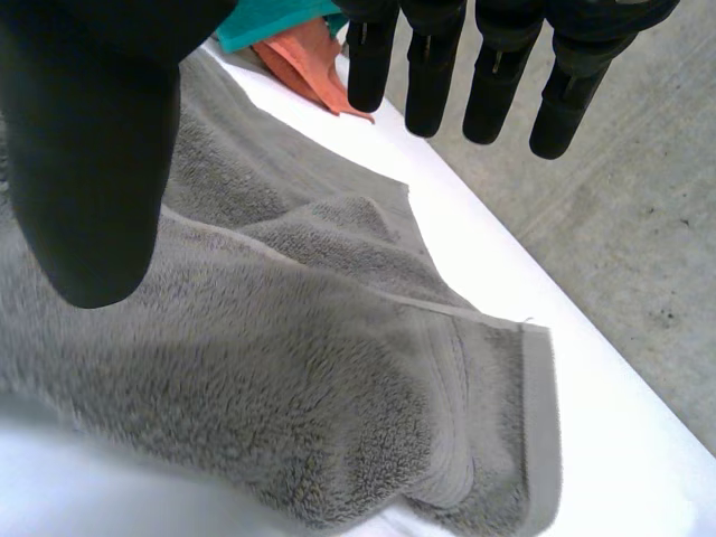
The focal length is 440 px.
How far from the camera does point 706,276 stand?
1.718ft

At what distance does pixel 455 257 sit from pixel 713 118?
14.36 inches

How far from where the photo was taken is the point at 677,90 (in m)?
0.546

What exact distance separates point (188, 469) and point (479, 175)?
66.8 cm

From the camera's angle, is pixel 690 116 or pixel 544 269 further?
pixel 544 269

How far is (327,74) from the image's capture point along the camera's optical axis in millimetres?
616

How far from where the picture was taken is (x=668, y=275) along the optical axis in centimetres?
55.0

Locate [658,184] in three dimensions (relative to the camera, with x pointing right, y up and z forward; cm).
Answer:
(38.9, 10.4, 55.9)

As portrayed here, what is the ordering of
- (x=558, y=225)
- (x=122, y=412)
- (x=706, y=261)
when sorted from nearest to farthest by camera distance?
(x=122, y=412) < (x=706, y=261) < (x=558, y=225)

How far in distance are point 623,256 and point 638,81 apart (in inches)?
9.13

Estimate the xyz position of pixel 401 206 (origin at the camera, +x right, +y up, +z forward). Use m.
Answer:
(0.049, 0.062, 0.466)

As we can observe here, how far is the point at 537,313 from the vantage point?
0.501m

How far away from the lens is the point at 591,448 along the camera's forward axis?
0.355 m

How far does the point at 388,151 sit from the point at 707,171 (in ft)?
1.276

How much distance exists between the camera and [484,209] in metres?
0.703

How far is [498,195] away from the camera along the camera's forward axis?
27.89 inches

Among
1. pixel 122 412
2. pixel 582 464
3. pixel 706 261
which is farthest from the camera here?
pixel 706 261

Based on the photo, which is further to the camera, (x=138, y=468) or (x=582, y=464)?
(x=582, y=464)

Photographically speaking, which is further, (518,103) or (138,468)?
(518,103)

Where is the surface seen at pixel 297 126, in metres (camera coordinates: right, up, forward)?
(-0.062, 0.149, 0.475)

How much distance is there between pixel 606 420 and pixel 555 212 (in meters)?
0.332

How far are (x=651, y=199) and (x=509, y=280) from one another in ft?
0.740

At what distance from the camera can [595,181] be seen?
0.609 m
